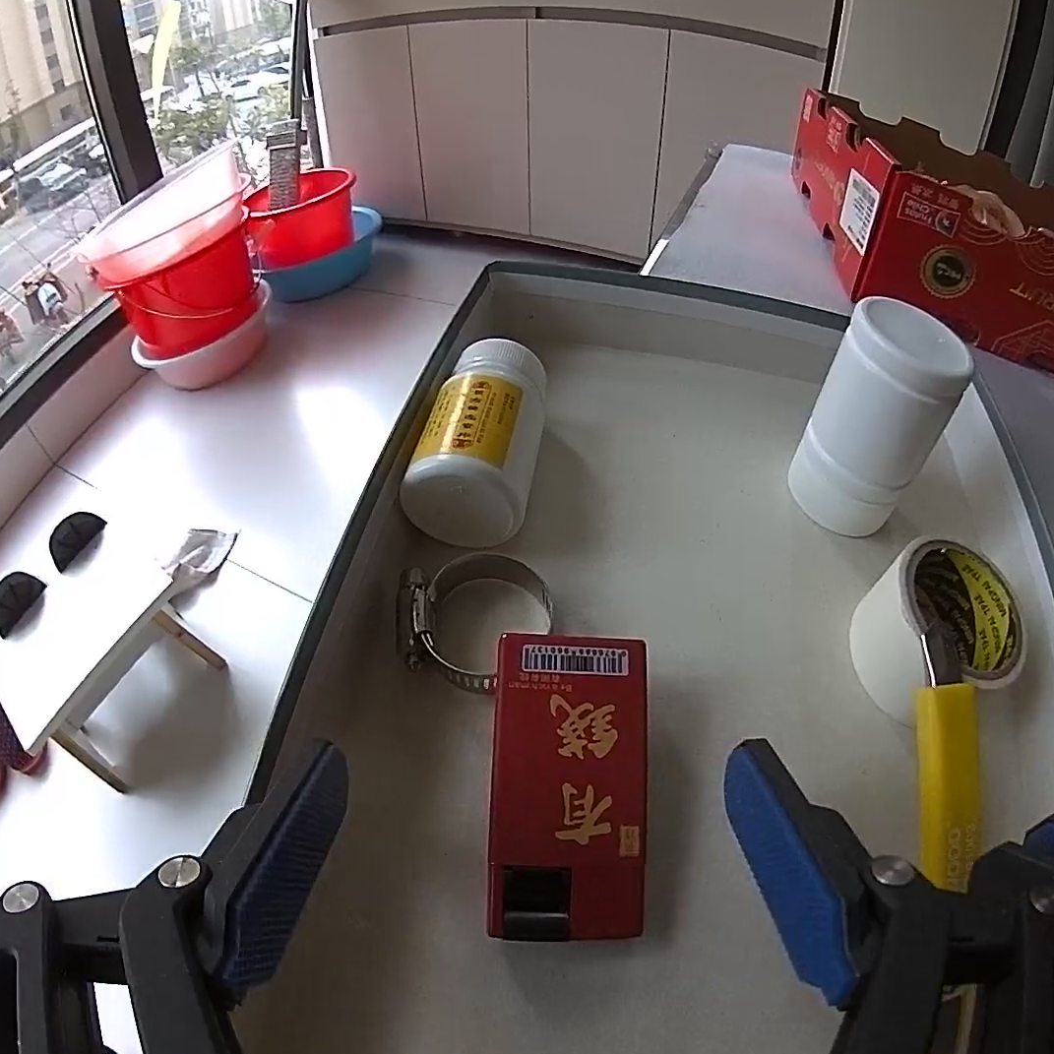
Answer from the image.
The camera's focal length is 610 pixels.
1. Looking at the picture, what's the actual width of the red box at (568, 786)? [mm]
33 millimeters or so.
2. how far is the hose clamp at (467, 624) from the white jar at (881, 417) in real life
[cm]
My estimate is 12.5 centimeters.
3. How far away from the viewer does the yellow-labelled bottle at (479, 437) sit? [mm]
Estimated at 155 millimeters.
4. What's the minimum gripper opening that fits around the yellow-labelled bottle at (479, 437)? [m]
Approximately 0.033 meters.
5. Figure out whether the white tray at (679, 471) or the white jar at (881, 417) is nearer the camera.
Closer: the white jar
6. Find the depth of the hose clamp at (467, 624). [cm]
16.2 centimeters.
